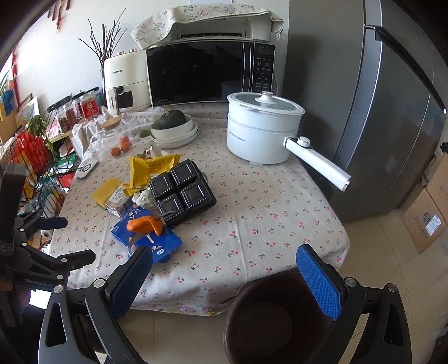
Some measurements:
### Of the white electric pot at x=260, y=131 and the black tray at x=181, y=191, which one is farther from the camera?
the white electric pot

### What's the camera depth reading for the surface at x=271, y=85? [meters] A rough figure will do.
Roughly 0.52 m.

### The surface at x=317, y=279 — depth? [meters] A rough figure will do.
0.08 m from the camera.

### What is the Euclidean distance between the black tray at x=181, y=191 and the white electric pot at x=260, y=131? [meters] A rough figure will do.
Around 0.26 m, point to point.

### Let me check the distance from the surface at x=174, y=170 to the surface at x=261, y=155. [meters] A rough figure will do.
Straight line: 0.26 m.

